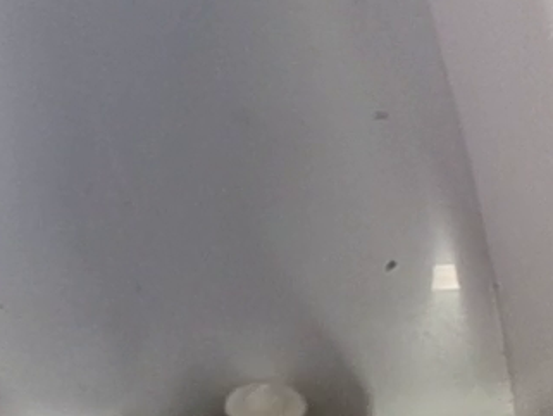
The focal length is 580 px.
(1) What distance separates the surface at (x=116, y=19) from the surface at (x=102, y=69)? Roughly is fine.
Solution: 7mm.
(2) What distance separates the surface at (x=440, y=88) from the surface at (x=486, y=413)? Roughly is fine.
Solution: 62mm.
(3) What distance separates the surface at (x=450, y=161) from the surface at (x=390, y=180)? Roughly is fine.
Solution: 9mm.
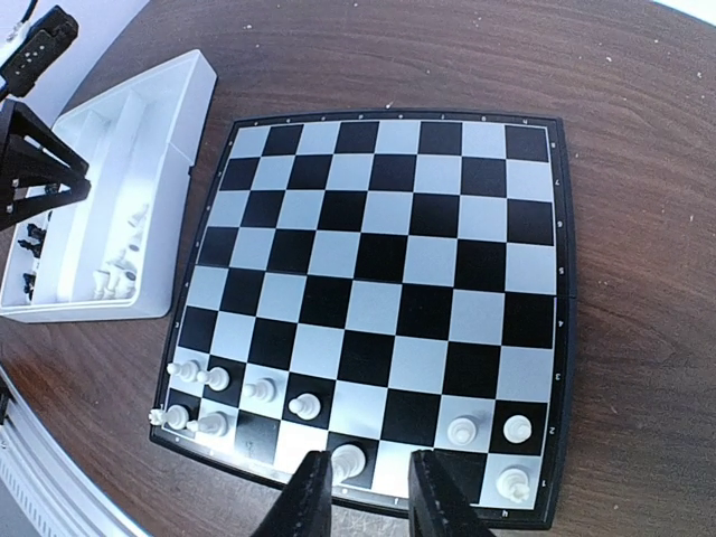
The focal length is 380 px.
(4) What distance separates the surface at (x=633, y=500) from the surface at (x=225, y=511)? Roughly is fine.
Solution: 279mm.
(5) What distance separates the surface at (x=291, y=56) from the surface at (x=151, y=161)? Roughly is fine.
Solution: 184mm.
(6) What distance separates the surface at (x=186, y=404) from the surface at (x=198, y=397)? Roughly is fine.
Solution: 13mm.
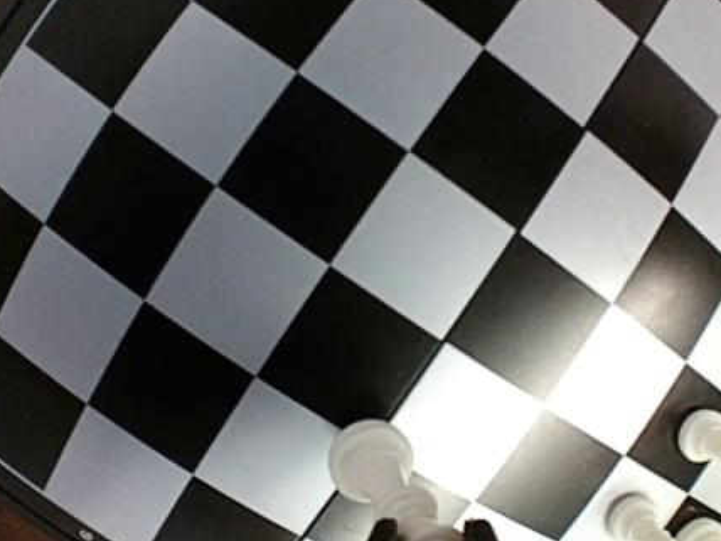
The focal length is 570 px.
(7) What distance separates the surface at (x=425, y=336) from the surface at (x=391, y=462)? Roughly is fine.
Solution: 31mm.
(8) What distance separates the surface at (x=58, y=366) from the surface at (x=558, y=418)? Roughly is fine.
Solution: 127mm.
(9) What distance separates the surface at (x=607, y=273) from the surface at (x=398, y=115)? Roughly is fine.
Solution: 66mm.
